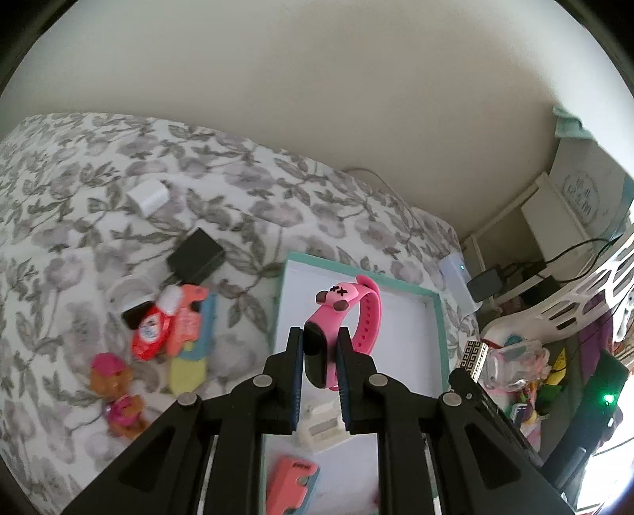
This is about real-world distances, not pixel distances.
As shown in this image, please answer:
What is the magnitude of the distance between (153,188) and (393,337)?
0.347m

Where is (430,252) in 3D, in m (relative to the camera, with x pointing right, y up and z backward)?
(0.211, 0.037, -0.415)

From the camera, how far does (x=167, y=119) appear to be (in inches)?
13.39

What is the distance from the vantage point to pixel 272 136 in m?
0.393

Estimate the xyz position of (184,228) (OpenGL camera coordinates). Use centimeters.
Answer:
(-15.2, 5.1, -25.0)

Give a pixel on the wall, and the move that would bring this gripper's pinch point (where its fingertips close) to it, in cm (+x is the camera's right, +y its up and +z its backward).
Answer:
[317,99], offset (0.3, 32.6, -20.5)

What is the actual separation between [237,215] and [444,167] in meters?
0.411

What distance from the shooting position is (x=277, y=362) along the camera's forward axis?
0.092m

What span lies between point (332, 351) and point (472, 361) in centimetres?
15.5

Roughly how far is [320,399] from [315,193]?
287 millimetres

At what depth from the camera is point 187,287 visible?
0.664 ft

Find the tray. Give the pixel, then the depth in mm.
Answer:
(434, 301), 326 mm

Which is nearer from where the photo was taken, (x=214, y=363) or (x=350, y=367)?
(x=350, y=367)

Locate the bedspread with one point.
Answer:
[79, 166]

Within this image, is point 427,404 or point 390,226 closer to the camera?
point 427,404

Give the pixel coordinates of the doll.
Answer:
(115,396)

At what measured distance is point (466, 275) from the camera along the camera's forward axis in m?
0.385

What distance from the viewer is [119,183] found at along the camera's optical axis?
0.234 metres

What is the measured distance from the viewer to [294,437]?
0.629ft

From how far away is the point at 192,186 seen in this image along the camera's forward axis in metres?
0.278

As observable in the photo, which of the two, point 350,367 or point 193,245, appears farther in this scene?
point 193,245
